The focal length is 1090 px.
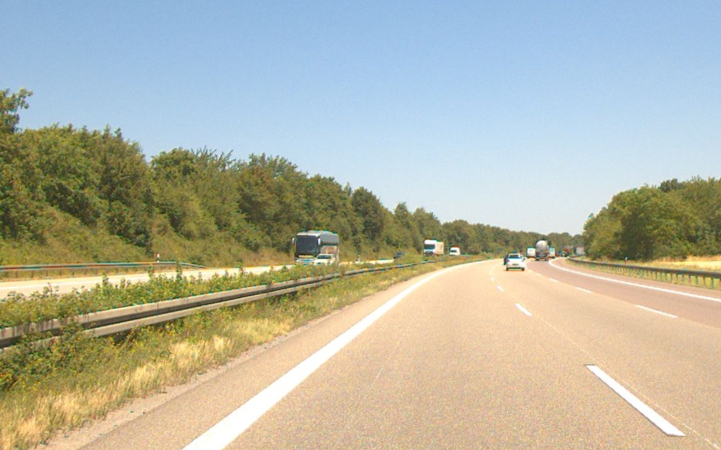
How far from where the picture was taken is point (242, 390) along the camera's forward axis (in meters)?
12.2

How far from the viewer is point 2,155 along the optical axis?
68.5 meters

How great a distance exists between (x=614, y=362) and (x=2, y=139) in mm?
61431

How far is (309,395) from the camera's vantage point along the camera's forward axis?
11844mm

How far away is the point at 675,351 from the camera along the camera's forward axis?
17167 mm

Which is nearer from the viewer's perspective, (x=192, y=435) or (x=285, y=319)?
(x=192, y=435)

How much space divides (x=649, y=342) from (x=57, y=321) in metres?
10.5

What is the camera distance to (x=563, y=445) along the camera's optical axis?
854cm

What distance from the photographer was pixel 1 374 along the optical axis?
10786 mm

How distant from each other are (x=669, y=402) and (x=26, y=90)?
67.7m

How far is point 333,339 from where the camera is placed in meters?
19.5

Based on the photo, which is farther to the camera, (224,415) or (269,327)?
(269,327)

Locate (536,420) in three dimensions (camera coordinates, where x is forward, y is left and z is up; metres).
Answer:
(9.91, -1.62, -1.72)

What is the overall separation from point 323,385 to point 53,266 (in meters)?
53.1

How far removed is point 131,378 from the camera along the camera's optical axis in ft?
41.5

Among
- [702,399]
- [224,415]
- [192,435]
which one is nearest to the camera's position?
[192,435]

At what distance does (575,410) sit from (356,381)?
11.2ft

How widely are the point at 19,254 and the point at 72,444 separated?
203 feet

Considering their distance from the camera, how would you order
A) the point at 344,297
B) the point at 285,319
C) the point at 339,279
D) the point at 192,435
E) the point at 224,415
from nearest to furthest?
the point at 192,435 → the point at 224,415 → the point at 285,319 → the point at 344,297 → the point at 339,279

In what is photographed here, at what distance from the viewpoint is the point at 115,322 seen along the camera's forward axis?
1477 cm

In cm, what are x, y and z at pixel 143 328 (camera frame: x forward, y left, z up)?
(1564, 301, -139)

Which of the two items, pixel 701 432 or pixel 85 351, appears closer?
pixel 701 432

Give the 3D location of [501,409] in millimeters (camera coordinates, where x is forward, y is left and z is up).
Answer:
(10744, -1399, -1747)
